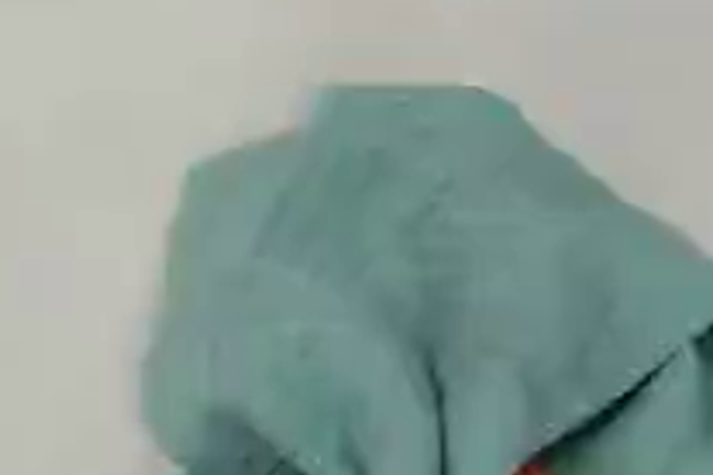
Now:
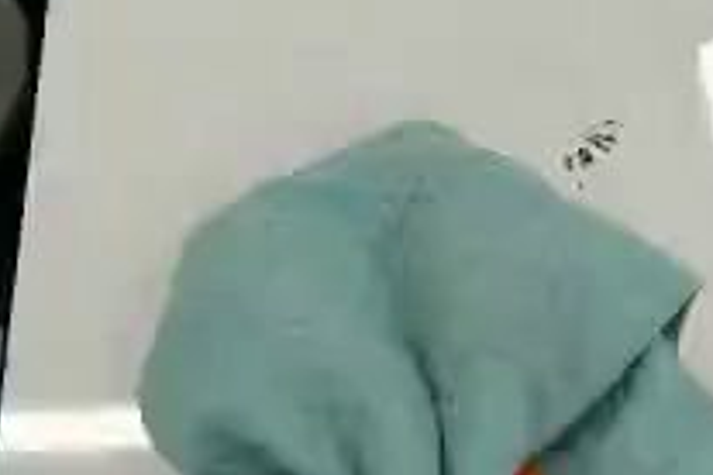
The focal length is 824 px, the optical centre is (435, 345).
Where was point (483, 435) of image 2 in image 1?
moved
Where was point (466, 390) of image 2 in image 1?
moved
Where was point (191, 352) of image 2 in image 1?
moved
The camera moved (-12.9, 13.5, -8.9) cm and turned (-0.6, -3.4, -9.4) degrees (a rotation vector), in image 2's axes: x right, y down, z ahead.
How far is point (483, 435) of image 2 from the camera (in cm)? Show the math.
Match in image 1: it moved, so can't triangulate
Depth by eye: about 14.7 cm
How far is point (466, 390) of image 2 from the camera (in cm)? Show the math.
Match in image 1: it moved, so can't triangulate
Depth by eye: about 15.2 cm
